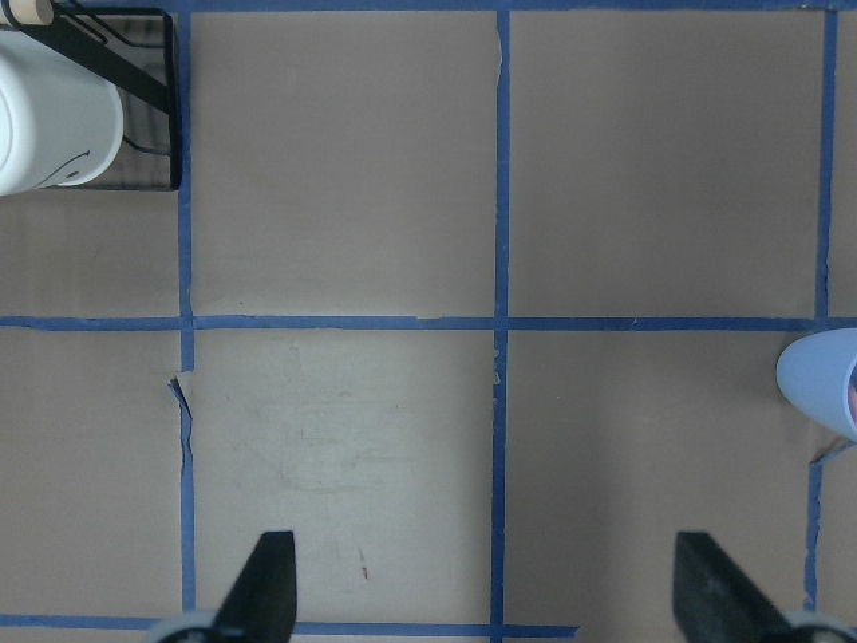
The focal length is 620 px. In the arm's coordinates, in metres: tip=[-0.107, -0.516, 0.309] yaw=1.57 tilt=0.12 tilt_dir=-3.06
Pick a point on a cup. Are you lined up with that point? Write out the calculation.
Cup: pixel (821, 381)
Spot straight below the gripper: (456, 401)
Offset right in the image ≈ 0.233 m
Offset up in the image ≈ 0.017 m
Image right, in the arm's axes = (cos(yaw), sin(yaw)) = (cos(1.57), sin(1.57)) = (0.001, 1.000)
Image up, in the arm's axes = (-sin(yaw), cos(yaw)) = (-1.000, 0.001)
Move = offset right · image right + offset up · image up = 0.233 · (0.001, 1.000) + 0.017 · (-1.000, 0.001) = (-0.017, 0.233) m
Target = tip + move = (-0.107, -0.516) + (-0.017, 0.233) = (-0.124, -0.283) m
Distance to move = √((-0.017)² + 0.233²) = 0.234 m
Lined up (within 0.02 m)? 0.234 ≥ 0.02, so no
